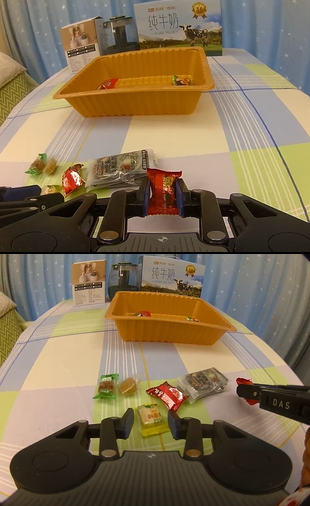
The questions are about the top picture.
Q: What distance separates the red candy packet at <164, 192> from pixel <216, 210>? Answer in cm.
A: 6.1 centimeters
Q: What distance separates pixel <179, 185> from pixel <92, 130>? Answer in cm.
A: 22.7 centimeters
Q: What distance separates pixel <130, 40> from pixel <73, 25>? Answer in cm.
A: 21.2 centimeters
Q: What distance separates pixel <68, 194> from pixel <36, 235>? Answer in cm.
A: 15.7 centimeters
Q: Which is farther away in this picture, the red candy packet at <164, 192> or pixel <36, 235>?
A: The red candy packet at <164, 192>
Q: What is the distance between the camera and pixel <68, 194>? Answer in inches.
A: 7.3 inches
